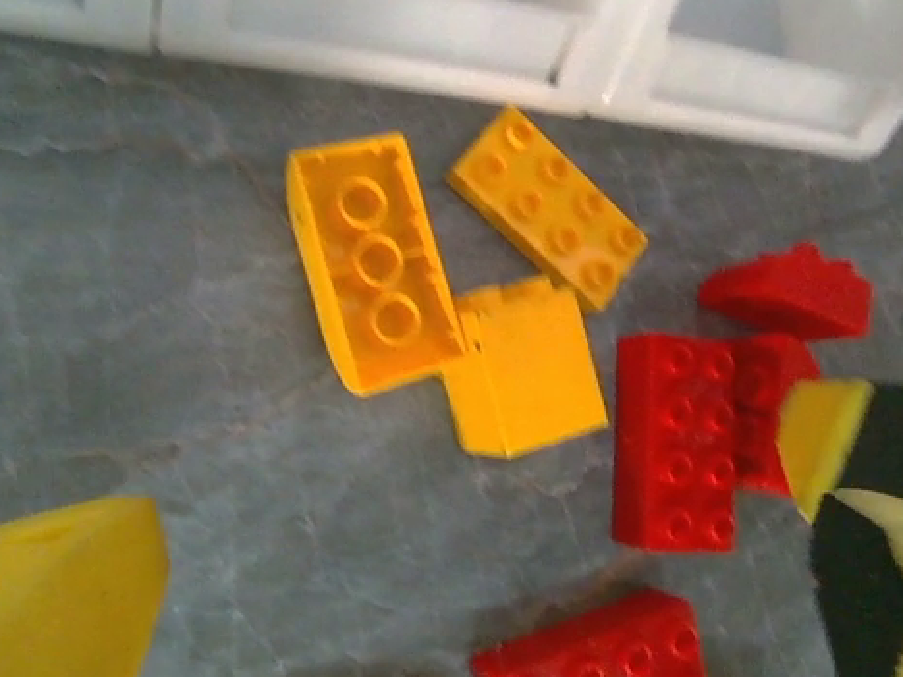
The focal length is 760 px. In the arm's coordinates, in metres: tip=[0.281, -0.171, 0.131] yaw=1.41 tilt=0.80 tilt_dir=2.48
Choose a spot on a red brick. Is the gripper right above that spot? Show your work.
Red brick: pixel (599, 666)
Where the gripper would land: (283, 479)
Gap right in the image ≈ 0.081 m
Gap up in the image ≈ -0.049 m
Image right, in the arm's axes = (cos(yaw), sin(yaw)) = (cos(1.41), sin(1.41)) = (0.160, 0.987)
Image up, in the arm's axes = (-sin(yaw), cos(yaw)) = (-0.987, 0.160)
Move = gap right · image right + gap up · image up = 0.081 · (0.160, 0.987) + (-0.049) · (-0.987, 0.160) = (0.061, 0.072) m
Target = tip + move = (0.281, -0.171) + (0.061, 0.072) = (0.342, -0.099) m
Distance to move = √(0.061² + 0.072²) = 0.094 m
Lined up (within 0.02 m)? 0.094 ≥ 0.02, so no
